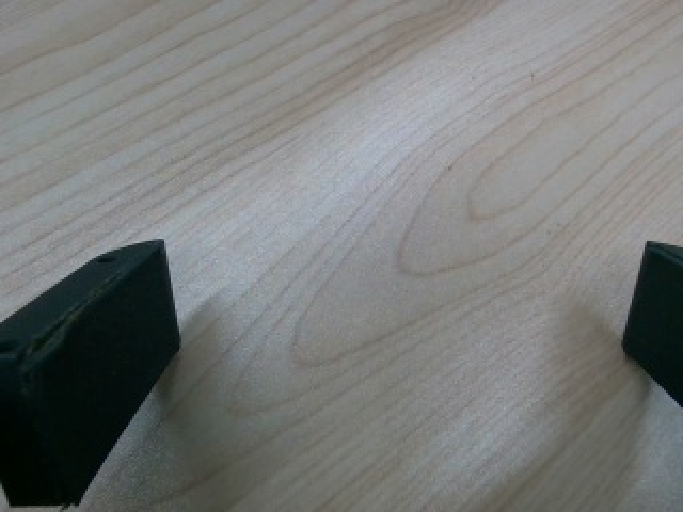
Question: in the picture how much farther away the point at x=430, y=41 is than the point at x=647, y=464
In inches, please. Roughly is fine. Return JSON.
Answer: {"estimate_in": 2}

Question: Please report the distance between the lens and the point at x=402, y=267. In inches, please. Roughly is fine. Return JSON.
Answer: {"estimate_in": 4}

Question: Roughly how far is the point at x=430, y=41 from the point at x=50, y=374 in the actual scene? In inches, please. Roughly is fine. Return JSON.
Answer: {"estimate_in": 5}

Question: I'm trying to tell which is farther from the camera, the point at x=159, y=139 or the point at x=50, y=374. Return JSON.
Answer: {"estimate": "point at x=159, y=139"}

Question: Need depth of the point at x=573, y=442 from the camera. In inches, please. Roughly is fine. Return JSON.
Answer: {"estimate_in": 3}

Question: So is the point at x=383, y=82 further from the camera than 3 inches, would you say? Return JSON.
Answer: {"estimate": true}

